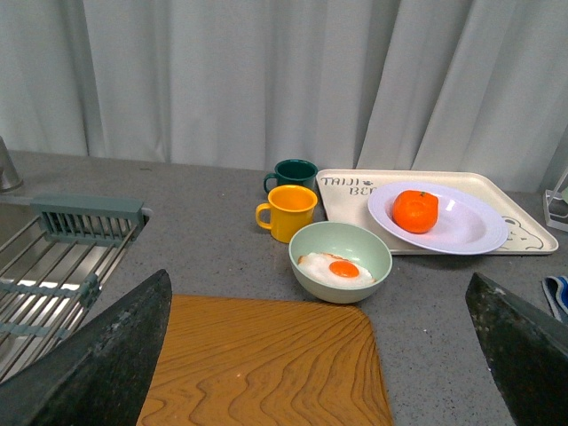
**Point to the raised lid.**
I can't see the raised lid here.

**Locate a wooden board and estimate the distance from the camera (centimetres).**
[267, 364], 37.1 centimetres

